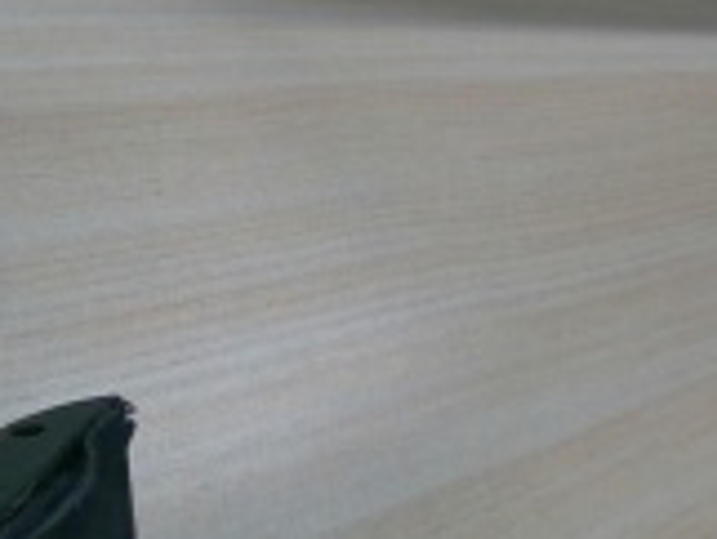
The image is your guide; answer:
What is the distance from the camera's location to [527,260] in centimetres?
19.6

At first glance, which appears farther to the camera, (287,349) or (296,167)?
(296,167)

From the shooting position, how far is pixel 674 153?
9.67 inches

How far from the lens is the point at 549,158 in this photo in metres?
0.218

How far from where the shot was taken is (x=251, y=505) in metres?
0.138

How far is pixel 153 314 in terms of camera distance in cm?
14.8

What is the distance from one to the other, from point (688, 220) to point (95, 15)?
14.0 cm

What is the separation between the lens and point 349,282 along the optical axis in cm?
17.0

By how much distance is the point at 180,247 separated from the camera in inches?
6.20

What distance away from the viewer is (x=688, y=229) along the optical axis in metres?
0.230

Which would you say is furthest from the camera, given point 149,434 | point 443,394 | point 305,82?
point 305,82

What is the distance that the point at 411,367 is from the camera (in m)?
0.166

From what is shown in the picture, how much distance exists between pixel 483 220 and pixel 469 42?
5.3 centimetres

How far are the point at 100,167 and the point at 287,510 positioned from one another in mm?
62

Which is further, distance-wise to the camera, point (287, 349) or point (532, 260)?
point (532, 260)

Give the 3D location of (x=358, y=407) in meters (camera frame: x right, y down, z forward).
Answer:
(0.000, 0.023, 0.156)

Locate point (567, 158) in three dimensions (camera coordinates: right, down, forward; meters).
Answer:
(0.048, -0.025, 0.222)

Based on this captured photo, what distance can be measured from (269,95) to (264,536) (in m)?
0.086

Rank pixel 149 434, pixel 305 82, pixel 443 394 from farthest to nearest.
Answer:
pixel 305 82, pixel 443 394, pixel 149 434

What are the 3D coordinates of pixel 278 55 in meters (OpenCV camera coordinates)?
(-0.015, -0.041, 0.194)

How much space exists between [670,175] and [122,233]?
143 mm

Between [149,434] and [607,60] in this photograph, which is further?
[607,60]

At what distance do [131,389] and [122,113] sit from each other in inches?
2.02
